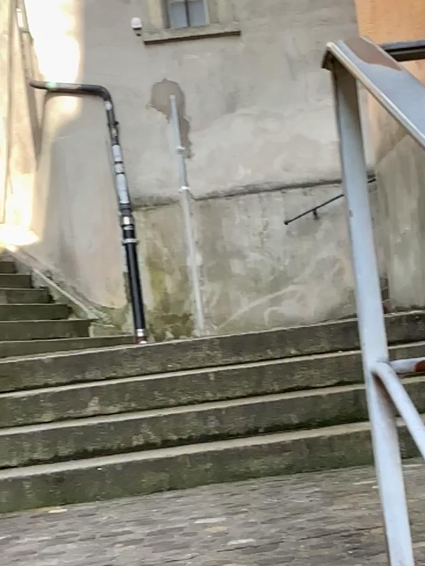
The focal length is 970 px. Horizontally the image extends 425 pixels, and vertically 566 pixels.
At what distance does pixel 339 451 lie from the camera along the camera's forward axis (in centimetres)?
394

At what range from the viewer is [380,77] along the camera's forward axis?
104cm

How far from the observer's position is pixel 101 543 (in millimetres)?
2820

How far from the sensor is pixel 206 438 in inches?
165

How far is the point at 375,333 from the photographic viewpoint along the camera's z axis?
131 cm

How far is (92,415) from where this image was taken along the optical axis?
14.5ft

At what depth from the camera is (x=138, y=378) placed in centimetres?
473

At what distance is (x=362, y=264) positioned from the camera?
4.52ft

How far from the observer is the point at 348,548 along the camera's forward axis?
2292 mm
